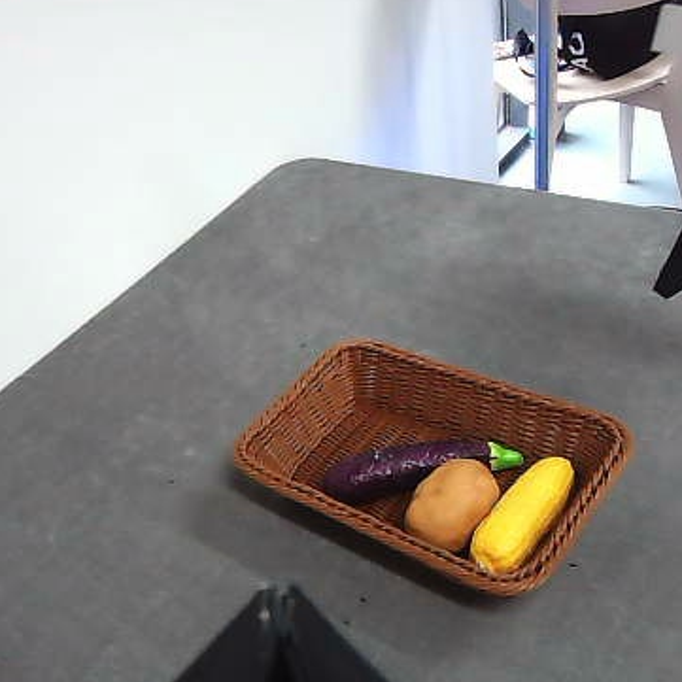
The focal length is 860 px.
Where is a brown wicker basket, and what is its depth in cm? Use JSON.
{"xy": [437, 461], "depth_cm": 70.8}
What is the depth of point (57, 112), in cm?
90.5
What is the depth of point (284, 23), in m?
1.123
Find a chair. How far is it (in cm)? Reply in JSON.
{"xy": [679, 101], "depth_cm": 176.1}
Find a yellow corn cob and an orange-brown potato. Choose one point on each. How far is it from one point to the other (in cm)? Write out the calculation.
Yellow corn cob: at (520, 512), depth ≈ 64.2 cm
Orange-brown potato: at (454, 505), depth ≈ 66.0 cm
Gap across the image ≈ 4.6 cm
Depth gap = 66.0 - 64.2 = 1.8 cm
Straight-line distance = √(gap across the image² + depth gap²) = √(4.6² + 1.8²) = 4.9 cm
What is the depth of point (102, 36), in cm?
91.8
